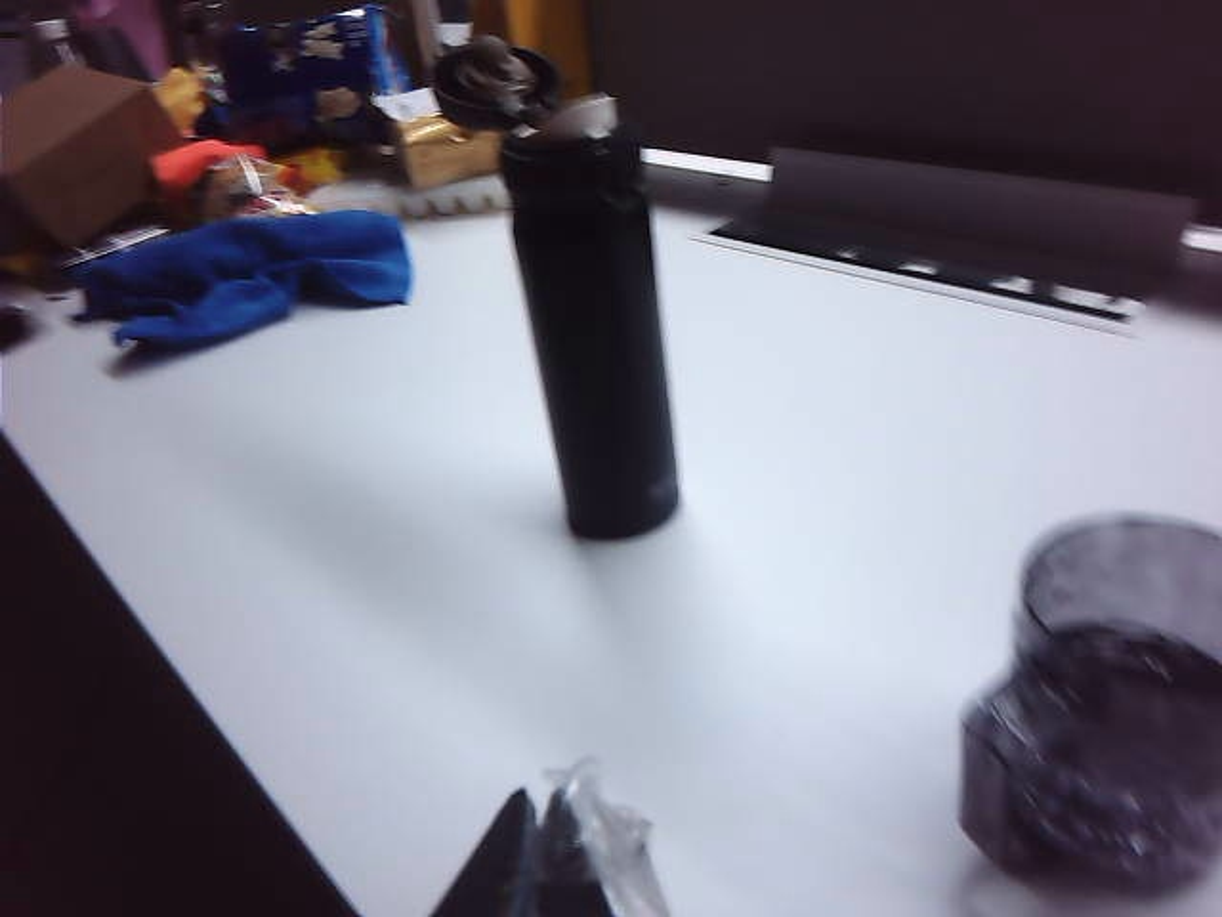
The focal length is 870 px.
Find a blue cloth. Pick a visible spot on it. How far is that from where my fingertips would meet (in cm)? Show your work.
Where the fingertips would meet: pixel (540, 794), depth: about 9.6 cm
Blue cloth: pixel (251, 270), depth: about 82.1 cm
Ahead = object depth - fingertip depth = 82.1 - 9.6 = 72.5 cm
Right of the fingertips: about -34.0 cm
Down from the fingertips: about -21.2 cm
Distance = sqrt(ahead^2 + right^2 + down^2) = sqrt(72.5^2 + (-34.0)^2 + (-21.2)^2) = 82.8 cm
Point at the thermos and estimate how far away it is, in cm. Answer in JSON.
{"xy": [594, 316], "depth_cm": 38.2}
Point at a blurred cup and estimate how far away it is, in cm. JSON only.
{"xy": [1098, 707], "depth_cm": 23.4}
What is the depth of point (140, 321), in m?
0.755
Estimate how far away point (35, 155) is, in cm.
84.8
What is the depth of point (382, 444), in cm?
56.9
